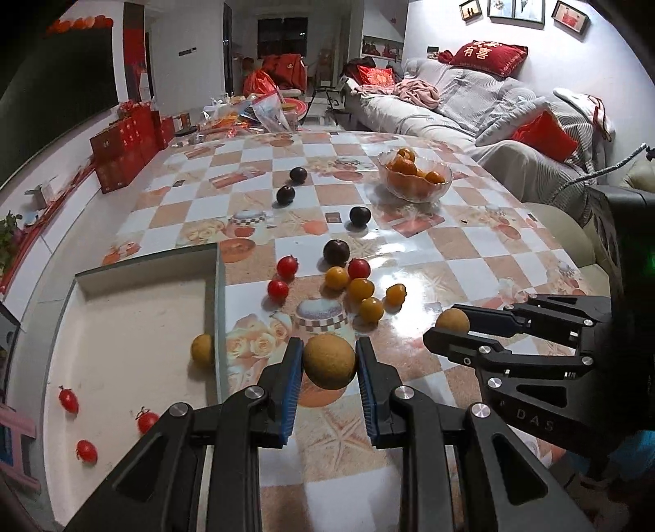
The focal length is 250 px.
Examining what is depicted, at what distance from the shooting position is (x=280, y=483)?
0.423 feet

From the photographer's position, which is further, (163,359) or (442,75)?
(442,75)

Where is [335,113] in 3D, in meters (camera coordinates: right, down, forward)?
(0.070, -2.012, 2.584)

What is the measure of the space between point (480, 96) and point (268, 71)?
79.80 inches

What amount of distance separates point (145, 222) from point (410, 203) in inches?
16.41

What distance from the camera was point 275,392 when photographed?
0.263 feet

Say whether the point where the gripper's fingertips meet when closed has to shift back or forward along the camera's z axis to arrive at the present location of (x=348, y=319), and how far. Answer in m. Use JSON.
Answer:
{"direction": "forward", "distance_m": 0.097}

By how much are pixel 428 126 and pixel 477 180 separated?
3.086ft

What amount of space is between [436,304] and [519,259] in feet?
0.635

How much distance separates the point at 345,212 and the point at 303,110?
4.247 ft

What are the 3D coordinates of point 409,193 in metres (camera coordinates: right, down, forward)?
(0.118, -0.128, 0.345)

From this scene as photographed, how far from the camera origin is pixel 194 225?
0.304m

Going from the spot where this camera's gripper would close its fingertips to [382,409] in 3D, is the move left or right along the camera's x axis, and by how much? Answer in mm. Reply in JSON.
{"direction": "right", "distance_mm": 17}

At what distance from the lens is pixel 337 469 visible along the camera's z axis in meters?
0.140

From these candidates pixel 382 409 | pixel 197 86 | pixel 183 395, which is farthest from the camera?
pixel 197 86

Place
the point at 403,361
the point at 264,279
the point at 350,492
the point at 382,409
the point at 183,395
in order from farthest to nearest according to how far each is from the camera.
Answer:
the point at 264,279 > the point at 403,361 > the point at 183,395 > the point at 350,492 > the point at 382,409

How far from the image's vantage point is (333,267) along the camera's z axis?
9.52 inches

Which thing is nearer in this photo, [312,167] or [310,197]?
[310,197]

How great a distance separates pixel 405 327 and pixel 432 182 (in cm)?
24.4

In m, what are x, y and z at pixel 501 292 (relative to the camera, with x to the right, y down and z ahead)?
(0.210, 0.015, 0.257)

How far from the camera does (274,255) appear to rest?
0.895 ft

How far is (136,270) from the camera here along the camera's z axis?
219 mm

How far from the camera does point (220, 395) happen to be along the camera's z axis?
0.443 ft

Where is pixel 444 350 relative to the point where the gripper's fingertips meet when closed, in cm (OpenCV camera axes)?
(7.3, 1.0, 1.5)

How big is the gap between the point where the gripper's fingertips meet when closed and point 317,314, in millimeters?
99

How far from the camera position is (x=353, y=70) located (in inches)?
82.11

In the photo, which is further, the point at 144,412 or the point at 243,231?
the point at 243,231
